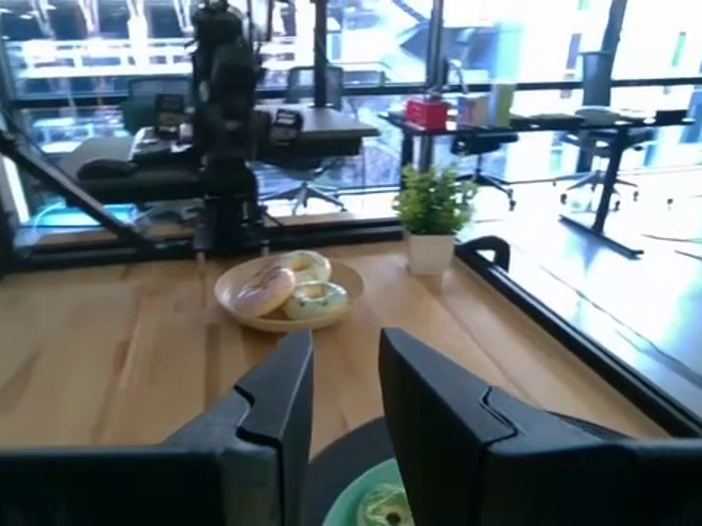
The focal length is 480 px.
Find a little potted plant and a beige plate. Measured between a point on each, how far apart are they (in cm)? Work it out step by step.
Little potted plant: at (435, 199), depth ≈ 67.8 cm
Beige plate: at (347, 278), depth ≈ 66.2 cm
Gap across the image ≈ 16.9 cm
Depth gap = 67.8 - 66.2 = 1.6 cm
Total distance = √(gap across the image² + depth gap²) = √(16.9² + 1.6²) = 17.0 cm
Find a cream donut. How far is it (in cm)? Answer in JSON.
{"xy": [304, 262], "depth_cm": 67.0}
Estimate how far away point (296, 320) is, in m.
0.583
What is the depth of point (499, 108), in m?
2.503
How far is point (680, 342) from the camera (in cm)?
206.6
